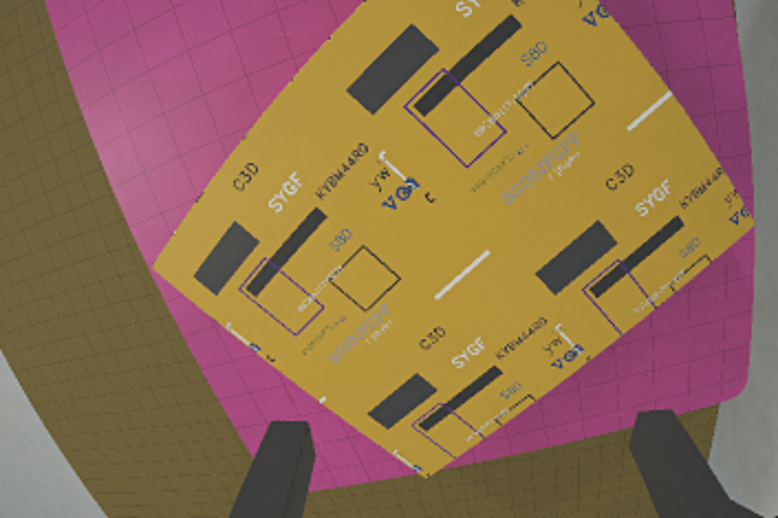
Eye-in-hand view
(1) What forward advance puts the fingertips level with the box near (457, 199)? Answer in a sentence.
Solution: Along the tool axis, the box sits beyond the tool tip by 12.4 cm.
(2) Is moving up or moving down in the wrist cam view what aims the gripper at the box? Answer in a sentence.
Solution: From the wrist cam's viewpoint, getting the tool on the box means going up.
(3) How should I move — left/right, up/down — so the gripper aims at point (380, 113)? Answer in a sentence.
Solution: The end effector points straight at point (380, 113) after shifting 2.9 cm left and 5.6 cm up.
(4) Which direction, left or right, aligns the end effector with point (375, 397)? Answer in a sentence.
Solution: To center on point (375, 397), the arm must translate left.
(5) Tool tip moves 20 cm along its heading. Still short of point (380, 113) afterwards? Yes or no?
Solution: No.
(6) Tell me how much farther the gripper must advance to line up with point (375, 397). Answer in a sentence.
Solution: The gripper's remaining advance to be level with point (375, 397) is 12.4 cm.
